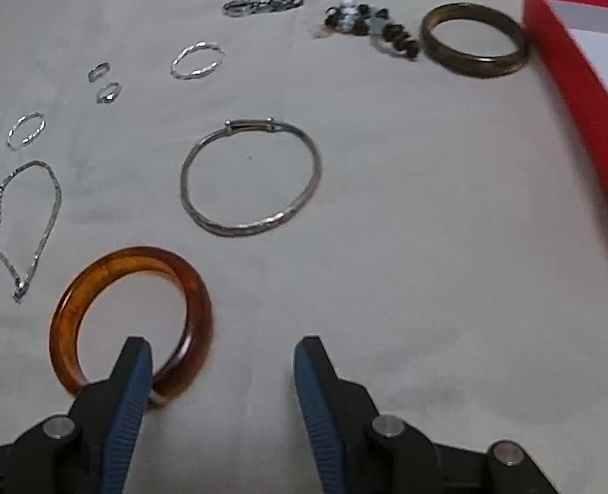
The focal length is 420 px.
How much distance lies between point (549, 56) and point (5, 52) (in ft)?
1.799

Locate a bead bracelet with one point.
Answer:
(374, 28)

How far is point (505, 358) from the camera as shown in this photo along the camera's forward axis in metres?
0.137

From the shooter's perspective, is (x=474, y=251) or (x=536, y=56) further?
(x=536, y=56)

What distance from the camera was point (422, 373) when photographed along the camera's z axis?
14.0 cm

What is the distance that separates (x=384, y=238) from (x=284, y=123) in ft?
0.281

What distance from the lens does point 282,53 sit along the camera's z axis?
24.9 cm

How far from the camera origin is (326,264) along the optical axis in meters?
0.168

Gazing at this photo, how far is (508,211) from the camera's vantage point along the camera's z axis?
0.168 metres

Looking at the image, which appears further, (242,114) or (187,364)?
(242,114)

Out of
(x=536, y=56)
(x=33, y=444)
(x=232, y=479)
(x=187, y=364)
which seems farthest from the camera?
(x=536, y=56)

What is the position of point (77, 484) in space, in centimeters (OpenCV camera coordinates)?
(-3.6, 4.1, 5.5)

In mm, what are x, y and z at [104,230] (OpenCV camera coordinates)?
(-100, -8, 194)

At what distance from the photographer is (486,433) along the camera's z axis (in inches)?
4.94

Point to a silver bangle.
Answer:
(251, 188)

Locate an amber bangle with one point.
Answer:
(132,314)

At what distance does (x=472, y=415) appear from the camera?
130 millimetres

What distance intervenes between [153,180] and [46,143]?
11.2 cm

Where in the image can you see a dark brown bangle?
(476, 48)

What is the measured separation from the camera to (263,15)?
28.2 centimetres

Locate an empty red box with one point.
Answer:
[578, 106]

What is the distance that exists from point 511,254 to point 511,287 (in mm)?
15
